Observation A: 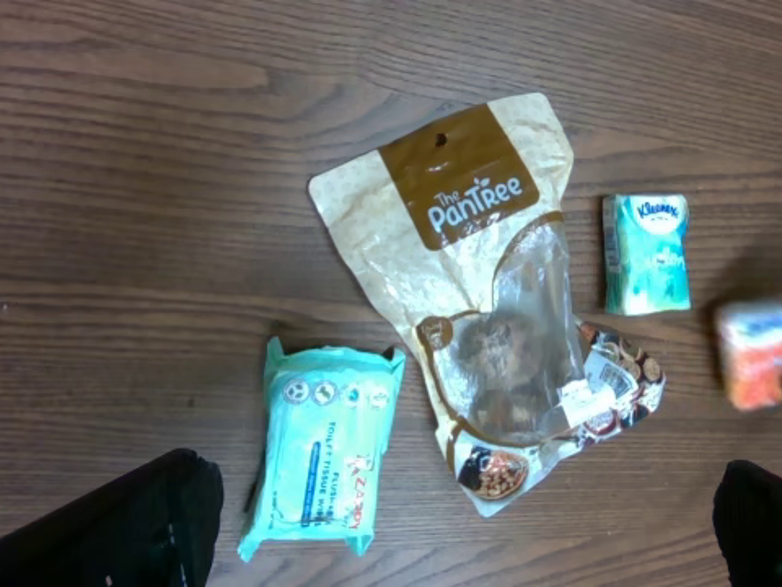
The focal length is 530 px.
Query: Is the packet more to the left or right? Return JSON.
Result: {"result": "right"}
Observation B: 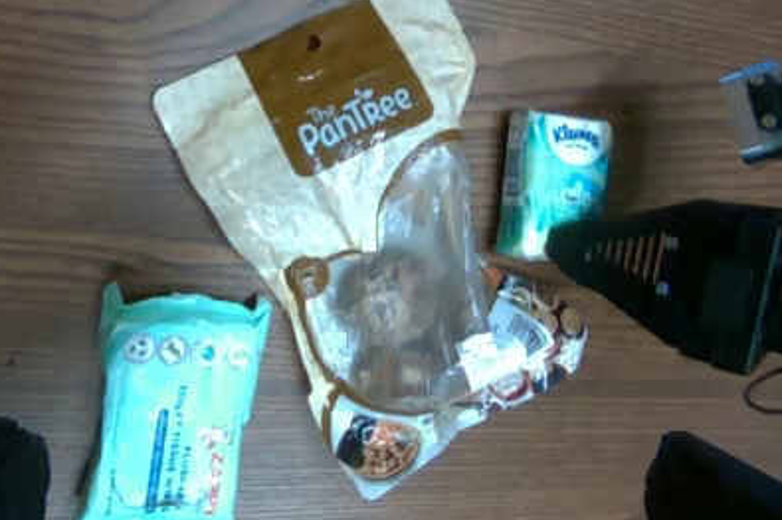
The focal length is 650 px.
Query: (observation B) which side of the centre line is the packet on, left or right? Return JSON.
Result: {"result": "right"}
